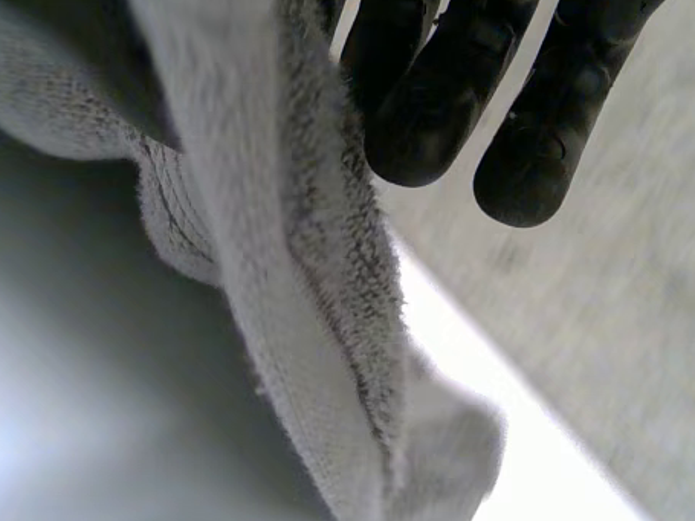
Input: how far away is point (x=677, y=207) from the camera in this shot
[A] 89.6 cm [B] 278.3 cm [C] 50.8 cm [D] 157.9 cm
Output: C
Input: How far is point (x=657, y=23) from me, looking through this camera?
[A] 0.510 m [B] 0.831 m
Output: A
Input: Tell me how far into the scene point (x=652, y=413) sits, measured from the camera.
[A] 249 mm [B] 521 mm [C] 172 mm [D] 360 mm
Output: B
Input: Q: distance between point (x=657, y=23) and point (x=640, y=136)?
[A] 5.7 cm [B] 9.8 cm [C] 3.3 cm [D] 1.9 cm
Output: B
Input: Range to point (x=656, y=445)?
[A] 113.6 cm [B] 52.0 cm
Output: B
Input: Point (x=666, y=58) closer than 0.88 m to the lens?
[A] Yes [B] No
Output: A
